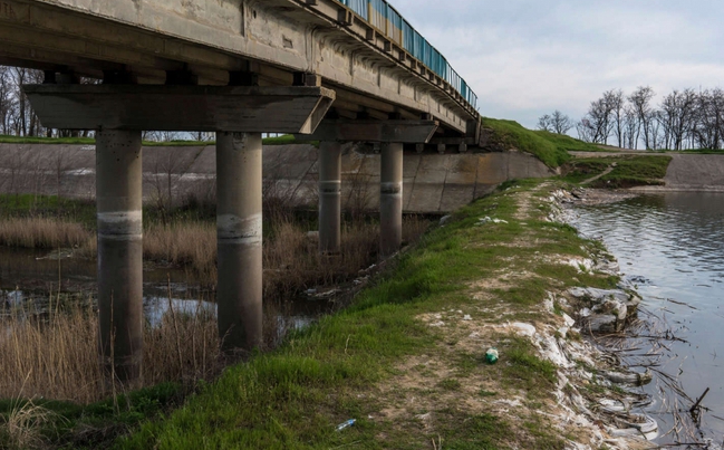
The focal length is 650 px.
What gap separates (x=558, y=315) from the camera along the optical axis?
870 centimetres

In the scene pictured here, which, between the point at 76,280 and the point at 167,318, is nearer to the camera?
the point at 167,318

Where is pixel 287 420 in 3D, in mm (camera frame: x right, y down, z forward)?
(-570, 1490, 4944)

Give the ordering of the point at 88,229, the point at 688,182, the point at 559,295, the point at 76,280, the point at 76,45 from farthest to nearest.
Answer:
the point at 688,182, the point at 88,229, the point at 76,280, the point at 559,295, the point at 76,45

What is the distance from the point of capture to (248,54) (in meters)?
8.88

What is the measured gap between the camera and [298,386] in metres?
5.45

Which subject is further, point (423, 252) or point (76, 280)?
point (76, 280)

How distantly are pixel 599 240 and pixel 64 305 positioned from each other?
44.9 ft

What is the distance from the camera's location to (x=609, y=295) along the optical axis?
10.1 meters

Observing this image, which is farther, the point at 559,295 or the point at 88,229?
the point at 88,229

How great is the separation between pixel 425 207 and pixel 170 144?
18524 mm

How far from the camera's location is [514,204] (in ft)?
70.6

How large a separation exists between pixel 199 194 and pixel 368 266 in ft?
45.1

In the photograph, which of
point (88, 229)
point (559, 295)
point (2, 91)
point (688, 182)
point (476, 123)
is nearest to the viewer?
point (559, 295)

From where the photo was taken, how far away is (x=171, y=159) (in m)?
36.8

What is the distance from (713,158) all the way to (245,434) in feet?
160

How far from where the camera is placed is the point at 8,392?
7651 mm

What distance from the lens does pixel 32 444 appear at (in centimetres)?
515

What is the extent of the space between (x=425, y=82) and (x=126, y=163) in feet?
35.8

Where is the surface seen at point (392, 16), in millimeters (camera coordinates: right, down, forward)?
(697, -4832, 15013)

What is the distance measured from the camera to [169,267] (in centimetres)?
1984

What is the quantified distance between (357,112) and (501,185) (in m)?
12.6

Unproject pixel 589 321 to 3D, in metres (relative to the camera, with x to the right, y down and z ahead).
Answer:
(3.32, 1.40, 9.45)
